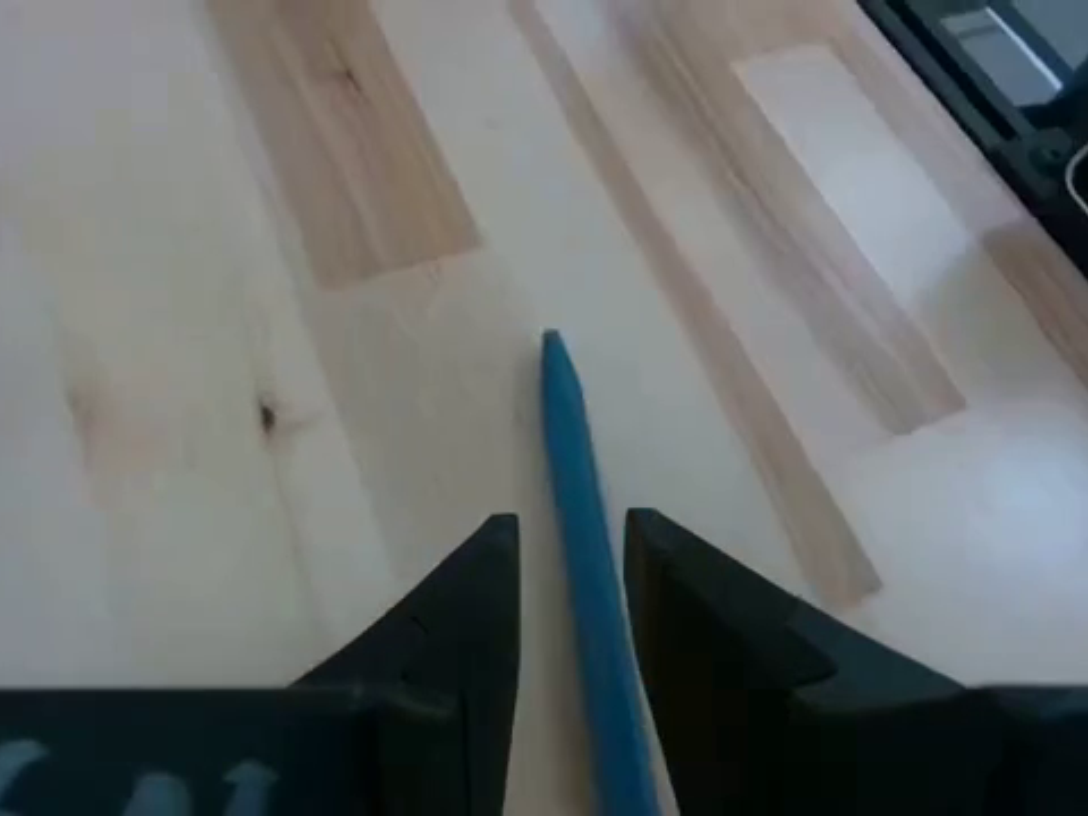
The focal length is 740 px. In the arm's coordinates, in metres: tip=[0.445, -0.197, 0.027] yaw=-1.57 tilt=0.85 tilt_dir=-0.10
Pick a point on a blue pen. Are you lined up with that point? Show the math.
Blue pen: pixel (608, 660)
Going straight down, the gripper lands at: (538, 594)
Offset right in the picture ≈ 0.012 m
Offset up in the picture ≈ -0.012 m
Picture right, in the arm's axes = (cos(yaw), sin(yaw)) = (cos(-1.57), sin(-1.57)) = (0.001, -1.000)
Picture up, in the arm's axes = (-sin(yaw), cos(yaw)) = (1.000, 0.001)
Move = offset right × picture right + offset up × picture up = 0.012 × (0.001, -1.000) + (-0.012) × (1.000, 0.001) = (-0.012, -0.012) m
Goal = tip + move = (0.445, -0.197) + (-0.012, -0.012) = (0.433, -0.209) m
Distance to move = √((-0.012)² + (-0.012)²) = 0.017 m
Lined up (within 0.02 m)? 0.017 < 0.02, so yes
